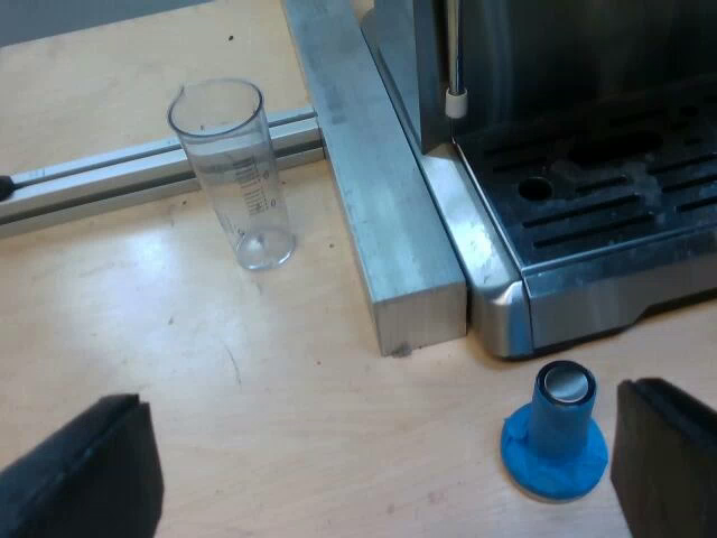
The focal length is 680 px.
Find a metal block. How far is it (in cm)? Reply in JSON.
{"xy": [381, 213], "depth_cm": 39.6}
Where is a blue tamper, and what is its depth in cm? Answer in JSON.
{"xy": [557, 432], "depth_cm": 30.0}
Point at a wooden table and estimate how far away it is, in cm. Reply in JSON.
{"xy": [280, 381], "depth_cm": 39.1}
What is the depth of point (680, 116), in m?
0.41
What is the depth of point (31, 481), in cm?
8.6
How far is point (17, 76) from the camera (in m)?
0.64
